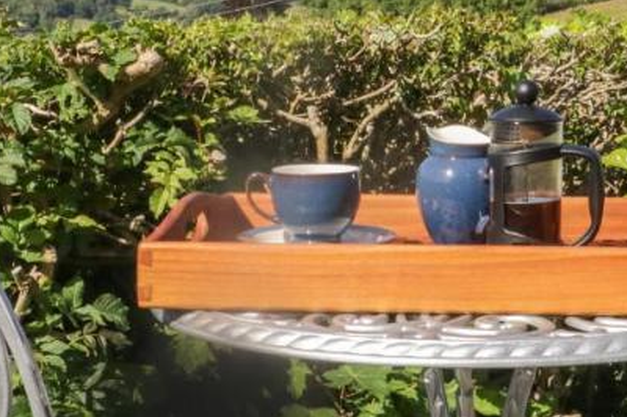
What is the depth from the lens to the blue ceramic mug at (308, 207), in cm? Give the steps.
Edges: (268, 195), (360, 195)
Actual span parallel to the image plane ≈ 13.1 cm
Span in pixels = 360 − 268 = 92 px
Focal length ≈ 1350 px
Depth = focal length × actual span / span in pixels = 1350 × 13.1 / 92 = 192.2 cm
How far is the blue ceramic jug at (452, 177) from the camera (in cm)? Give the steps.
Edges: (452, 124), (452, 245)
Actual span parallel to the image plane ≈ 16.7 cm
Span in pixels = 245 − 124 = 121 px
Depth = focal length × actual span / span in pixels = 1350 × 16.7 / 121 = 186.3 cm
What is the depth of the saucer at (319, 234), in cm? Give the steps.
Edges: (240, 234), (395, 234)
Actual span parallel to the image plane ≈ 22.6 cm
Span in pixels = 395 − 240 = 155 px
Depth = focal length × actual span / span in pixels = 1350 × 22.6 / 155 = 196.8 cm
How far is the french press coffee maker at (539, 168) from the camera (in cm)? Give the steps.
Edges: (531, 80), (531, 245)
Actual span parallel to the image plane ≈ 23.2 cm
Span in pixels = 245 − 80 = 165 px
Depth = focal length × actual span / span in pixels = 1350 × 23.2 / 165 = 189.8 cm
